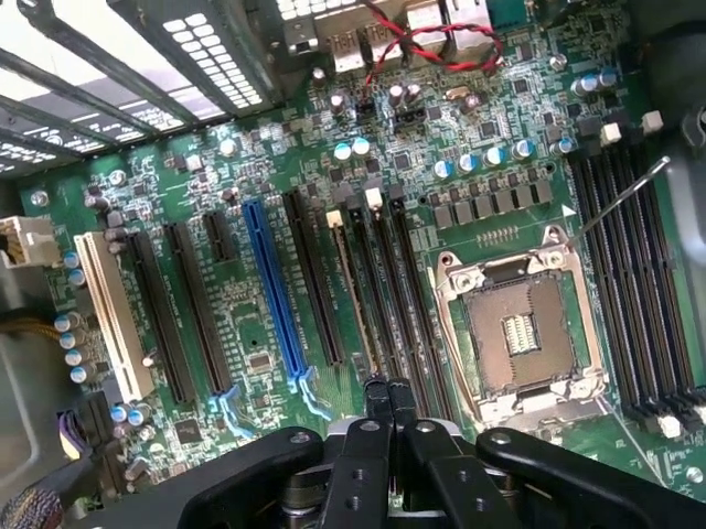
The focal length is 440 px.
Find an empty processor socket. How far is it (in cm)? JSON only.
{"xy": [517, 330], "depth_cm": 22.4}
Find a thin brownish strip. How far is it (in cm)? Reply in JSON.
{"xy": [356, 297], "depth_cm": 22.1}
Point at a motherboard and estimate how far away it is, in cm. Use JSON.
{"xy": [142, 187], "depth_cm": 21.9}
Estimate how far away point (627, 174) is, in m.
0.214
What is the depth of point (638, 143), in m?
0.210
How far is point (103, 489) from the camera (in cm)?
20.8
